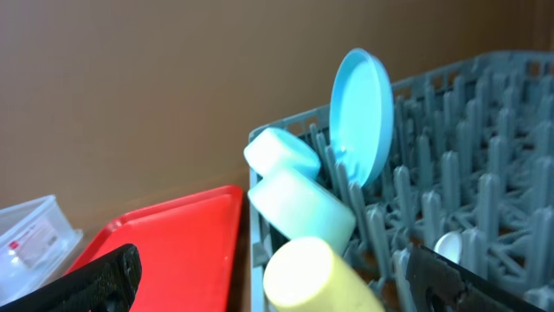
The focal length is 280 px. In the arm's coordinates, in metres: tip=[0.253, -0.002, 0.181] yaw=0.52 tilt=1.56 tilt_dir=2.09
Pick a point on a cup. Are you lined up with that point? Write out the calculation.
Cup: pixel (316, 277)
Spot straight below the gripper: below the image
Error right in the image ≈ 0.002 m
Error up in the image ≈ 0.062 m
Image right, in the arm's axes = (cos(yaw), sin(yaw)) = (cos(0.52), sin(0.52)) = (0.868, 0.497)
Image up, in the arm's axes = (-sin(yaw), cos(yaw)) = (-0.497, 0.868)
Move = error right * image right + error up * image up = 0.002 * (0.868, 0.497) + 0.062 * (-0.497, 0.868) = (-0.029, 0.055) m
Target = tip + move = (0.253, -0.002) + (-0.029, 0.055) = (0.224, 0.053) m
Distance to move = sqrt((-0.029)^2 + 0.055^2) = 0.062 m
Lined up (within 0.02 m)? 0.062 >= 0.02, so no
